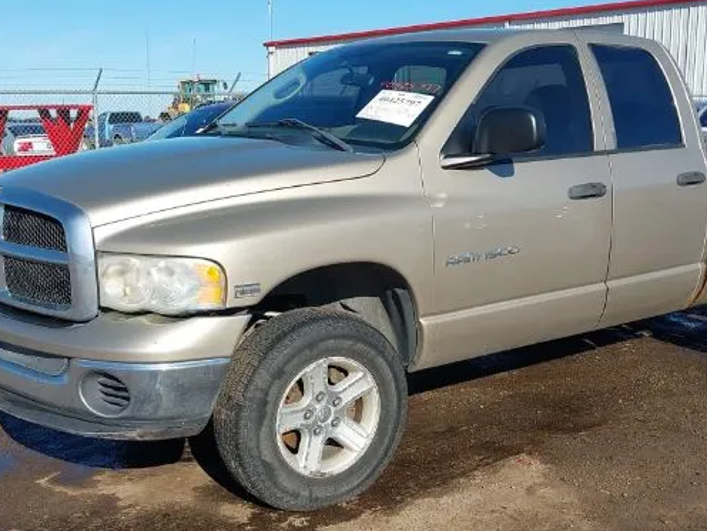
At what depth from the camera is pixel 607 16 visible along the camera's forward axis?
30526 millimetres

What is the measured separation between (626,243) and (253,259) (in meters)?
2.34

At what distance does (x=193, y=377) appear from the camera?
3715 mm

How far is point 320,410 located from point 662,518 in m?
1.48

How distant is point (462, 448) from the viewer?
4970 mm

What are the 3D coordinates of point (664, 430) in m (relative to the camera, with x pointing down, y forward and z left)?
(0.86, 5.23, -1.63)

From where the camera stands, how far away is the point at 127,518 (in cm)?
413

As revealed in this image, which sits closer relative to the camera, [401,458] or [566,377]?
[401,458]

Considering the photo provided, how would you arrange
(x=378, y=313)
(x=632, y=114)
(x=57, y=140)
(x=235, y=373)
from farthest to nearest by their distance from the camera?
(x=57, y=140)
(x=632, y=114)
(x=378, y=313)
(x=235, y=373)

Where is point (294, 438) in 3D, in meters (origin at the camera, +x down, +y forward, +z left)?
(0.74, 4.20, 0.25)

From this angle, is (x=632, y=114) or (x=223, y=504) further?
(x=632, y=114)

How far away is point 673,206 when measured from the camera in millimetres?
5461

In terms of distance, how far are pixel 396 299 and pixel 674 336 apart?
362 cm

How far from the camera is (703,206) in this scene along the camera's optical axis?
566cm

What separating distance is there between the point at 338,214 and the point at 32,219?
1.23 meters

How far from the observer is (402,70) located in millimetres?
4930

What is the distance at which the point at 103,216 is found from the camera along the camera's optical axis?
3.71 metres

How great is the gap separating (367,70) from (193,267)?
183 cm

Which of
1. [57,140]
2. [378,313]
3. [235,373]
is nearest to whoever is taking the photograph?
[235,373]

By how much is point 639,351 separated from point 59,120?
12089 millimetres

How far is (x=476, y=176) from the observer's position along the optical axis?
456 centimetres

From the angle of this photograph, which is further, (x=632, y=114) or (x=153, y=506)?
(x=632, y=114)

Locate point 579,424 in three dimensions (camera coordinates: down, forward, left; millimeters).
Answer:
(852, 5339, -1210)
